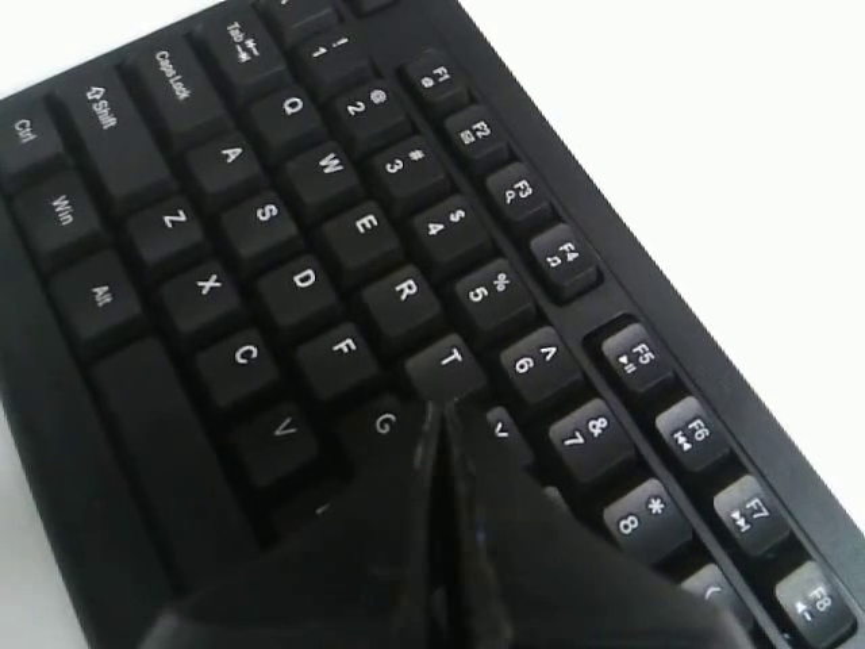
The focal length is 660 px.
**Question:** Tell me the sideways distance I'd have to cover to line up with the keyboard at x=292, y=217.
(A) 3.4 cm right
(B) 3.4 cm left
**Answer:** B

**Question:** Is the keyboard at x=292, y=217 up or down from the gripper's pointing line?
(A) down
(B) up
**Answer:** B

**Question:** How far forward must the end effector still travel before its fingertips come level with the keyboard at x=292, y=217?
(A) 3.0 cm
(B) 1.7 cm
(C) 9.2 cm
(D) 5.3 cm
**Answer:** D

